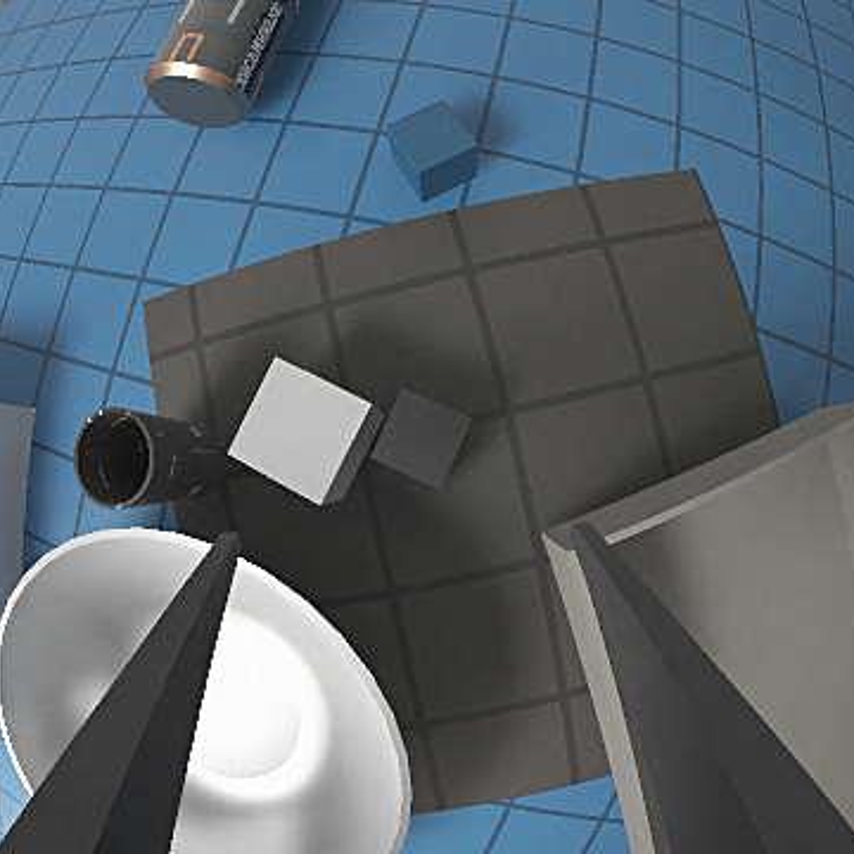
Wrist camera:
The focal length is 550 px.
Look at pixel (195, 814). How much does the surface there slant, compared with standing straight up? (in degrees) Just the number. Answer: 48
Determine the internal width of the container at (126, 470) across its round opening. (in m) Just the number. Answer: 0.031
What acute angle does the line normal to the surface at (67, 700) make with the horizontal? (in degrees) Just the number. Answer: 37
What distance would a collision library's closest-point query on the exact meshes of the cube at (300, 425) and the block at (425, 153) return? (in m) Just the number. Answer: 0.087
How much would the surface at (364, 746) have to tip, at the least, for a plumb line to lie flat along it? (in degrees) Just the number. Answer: 40
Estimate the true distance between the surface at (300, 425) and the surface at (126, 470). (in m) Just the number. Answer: 0.075
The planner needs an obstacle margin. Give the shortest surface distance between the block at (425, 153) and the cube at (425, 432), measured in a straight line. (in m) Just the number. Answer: 0.083
